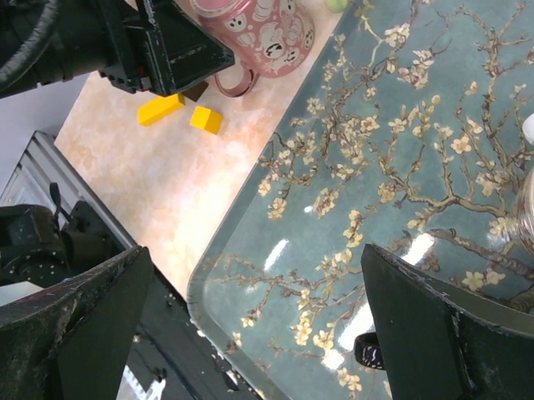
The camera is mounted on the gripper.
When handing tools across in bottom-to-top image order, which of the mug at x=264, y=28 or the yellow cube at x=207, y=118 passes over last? the mug
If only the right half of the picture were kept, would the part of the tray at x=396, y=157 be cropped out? no
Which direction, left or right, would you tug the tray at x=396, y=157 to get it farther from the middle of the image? right
